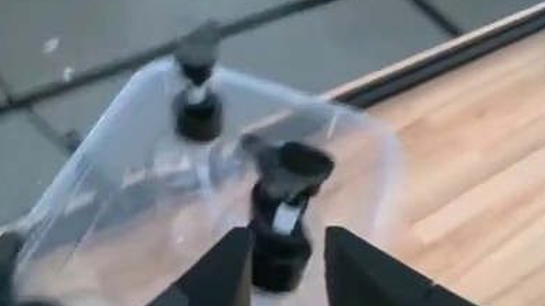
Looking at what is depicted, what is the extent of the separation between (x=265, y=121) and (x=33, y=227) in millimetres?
162

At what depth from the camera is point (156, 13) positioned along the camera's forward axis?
185.0cm

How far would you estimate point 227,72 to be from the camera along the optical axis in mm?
317

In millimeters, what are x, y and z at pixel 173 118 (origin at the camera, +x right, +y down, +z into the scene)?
(-60, -21, 277)

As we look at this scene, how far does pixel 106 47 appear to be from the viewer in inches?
67.47

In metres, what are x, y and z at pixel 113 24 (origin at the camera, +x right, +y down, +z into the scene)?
(-0.626, -0.504, 1.790)

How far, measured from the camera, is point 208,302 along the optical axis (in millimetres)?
68

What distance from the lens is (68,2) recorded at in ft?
6.05

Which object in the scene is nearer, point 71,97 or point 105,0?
point 71,97

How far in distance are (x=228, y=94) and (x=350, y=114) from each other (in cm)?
8.3

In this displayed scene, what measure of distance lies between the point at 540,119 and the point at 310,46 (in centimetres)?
135.3

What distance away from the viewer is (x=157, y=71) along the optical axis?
31.7 cm

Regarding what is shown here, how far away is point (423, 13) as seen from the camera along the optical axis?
78.62 inches

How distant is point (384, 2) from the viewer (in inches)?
79.48

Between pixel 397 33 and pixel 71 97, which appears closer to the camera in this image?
pixel 71 97

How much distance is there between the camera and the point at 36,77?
1.60m

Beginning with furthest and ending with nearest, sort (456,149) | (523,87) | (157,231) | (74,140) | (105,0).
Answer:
(105,0) > (74,140) > (523,87) > (456,149) > (157,231)

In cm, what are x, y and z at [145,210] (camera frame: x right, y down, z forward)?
(-11.8, 5.3, 41.6)

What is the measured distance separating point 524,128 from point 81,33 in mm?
1654

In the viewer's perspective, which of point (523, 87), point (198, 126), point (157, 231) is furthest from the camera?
point (523, 87)

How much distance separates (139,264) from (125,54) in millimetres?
1462

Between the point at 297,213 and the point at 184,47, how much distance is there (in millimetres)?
111
